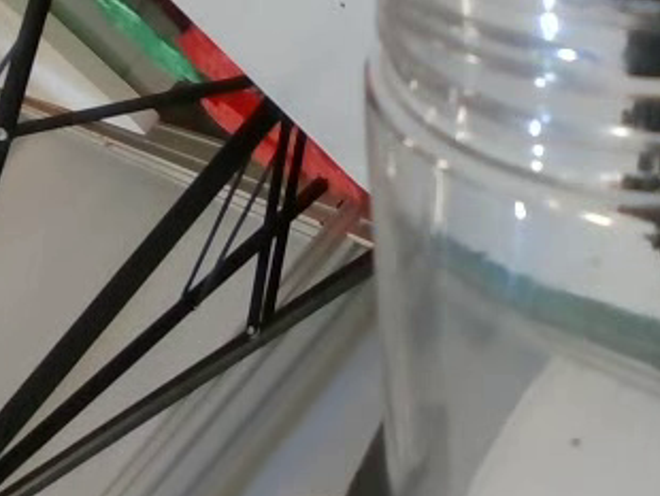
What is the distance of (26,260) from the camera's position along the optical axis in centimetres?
217.2

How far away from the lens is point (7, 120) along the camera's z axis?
3.094ft

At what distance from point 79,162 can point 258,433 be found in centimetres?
122.7

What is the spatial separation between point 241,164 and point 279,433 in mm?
280

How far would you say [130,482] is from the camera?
1155mm

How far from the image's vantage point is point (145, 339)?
3.512 ft

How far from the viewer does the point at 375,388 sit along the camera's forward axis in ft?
3.694

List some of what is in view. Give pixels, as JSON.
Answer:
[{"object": "jar", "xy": [516, 360]}]

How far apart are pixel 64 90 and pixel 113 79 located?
112 millimetres

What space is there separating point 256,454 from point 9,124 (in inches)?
15.39

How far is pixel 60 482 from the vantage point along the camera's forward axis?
134.1 centimetres

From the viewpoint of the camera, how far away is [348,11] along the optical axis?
1.901ft

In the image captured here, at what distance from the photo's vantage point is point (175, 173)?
5.924 ft

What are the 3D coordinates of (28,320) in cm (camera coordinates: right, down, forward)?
(-46.5, 11.2, 199.8)

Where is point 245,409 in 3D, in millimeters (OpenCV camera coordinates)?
(-76, 148, 1172)
